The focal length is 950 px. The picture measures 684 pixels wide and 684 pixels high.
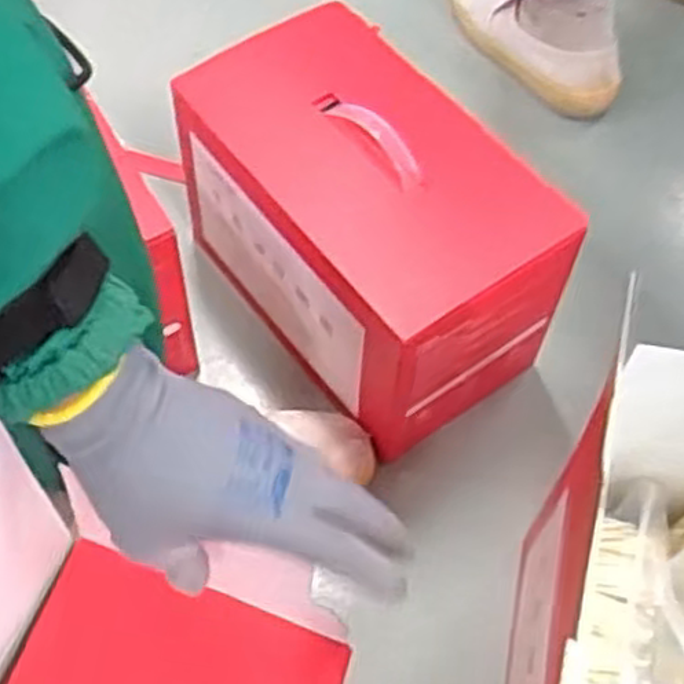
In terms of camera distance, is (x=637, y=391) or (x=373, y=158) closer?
(x=637, y=391)

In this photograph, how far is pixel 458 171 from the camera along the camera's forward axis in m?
0.703

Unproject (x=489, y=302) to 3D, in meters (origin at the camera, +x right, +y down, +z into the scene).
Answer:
(0.101, -0.028, 0.660)

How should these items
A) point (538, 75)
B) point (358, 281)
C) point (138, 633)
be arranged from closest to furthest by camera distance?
point (138, 633) → point (358, 281) → point (538, 75)

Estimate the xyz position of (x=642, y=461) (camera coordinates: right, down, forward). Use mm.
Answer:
(194, 77, 629)

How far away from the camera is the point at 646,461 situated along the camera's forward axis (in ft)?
2.068

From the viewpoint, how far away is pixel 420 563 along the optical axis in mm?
785

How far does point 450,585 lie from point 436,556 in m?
0.025

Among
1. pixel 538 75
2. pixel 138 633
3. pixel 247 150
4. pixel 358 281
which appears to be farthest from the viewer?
pixel 538 75

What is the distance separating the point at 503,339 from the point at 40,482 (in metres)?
0.388

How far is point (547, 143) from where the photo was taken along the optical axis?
0.997m

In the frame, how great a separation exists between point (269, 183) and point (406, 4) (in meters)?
0.538

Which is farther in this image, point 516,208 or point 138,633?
point 516,208

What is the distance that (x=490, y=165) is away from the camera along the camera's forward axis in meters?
0.702

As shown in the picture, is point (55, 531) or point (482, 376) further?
point (482, 376)

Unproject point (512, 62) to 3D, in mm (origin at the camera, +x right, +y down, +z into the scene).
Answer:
(190, -311, 1051)

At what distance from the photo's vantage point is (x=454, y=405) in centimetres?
79.3

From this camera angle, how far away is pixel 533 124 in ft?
3.326

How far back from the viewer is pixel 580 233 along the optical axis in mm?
684

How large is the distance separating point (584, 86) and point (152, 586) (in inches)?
28.37

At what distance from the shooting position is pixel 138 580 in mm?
524

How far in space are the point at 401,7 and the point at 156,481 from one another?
901 mm

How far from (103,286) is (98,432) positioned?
0.197 ft
